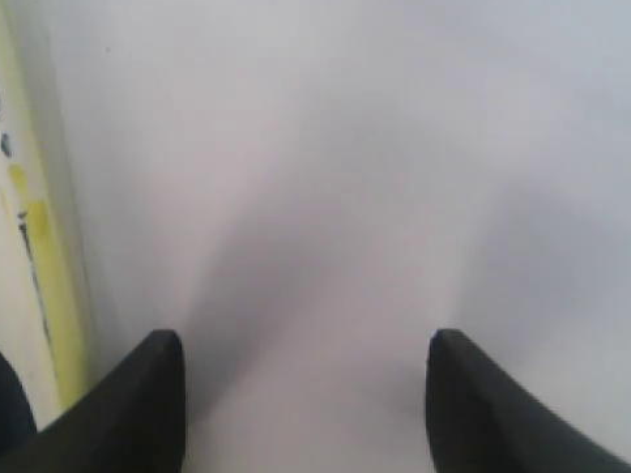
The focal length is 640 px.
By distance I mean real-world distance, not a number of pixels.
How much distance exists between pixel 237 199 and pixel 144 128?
2.6 cm

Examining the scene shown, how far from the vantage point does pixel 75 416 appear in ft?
0.28

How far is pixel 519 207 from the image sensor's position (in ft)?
0.45

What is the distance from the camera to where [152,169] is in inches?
5.37

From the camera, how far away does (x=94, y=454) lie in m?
0.08

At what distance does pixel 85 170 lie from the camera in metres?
0.14

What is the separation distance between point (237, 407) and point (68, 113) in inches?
2.83

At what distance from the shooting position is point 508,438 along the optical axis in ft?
0.27

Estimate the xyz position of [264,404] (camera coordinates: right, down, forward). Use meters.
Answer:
(-0.010, 0.034, 0.131)

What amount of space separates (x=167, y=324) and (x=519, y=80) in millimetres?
91

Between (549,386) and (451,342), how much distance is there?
0.114 ft

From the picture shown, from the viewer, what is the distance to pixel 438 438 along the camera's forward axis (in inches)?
4.45

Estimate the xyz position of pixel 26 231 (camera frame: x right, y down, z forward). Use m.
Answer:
(-0.055, -0.001, 0.122)

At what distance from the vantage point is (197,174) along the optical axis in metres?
0.14

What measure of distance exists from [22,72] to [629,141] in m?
0.13

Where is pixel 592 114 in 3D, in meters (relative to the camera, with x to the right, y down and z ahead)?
(0.059, -0.026, 0.139)

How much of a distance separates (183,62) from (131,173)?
0.03 meters

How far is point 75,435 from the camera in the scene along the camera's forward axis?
0.08 m
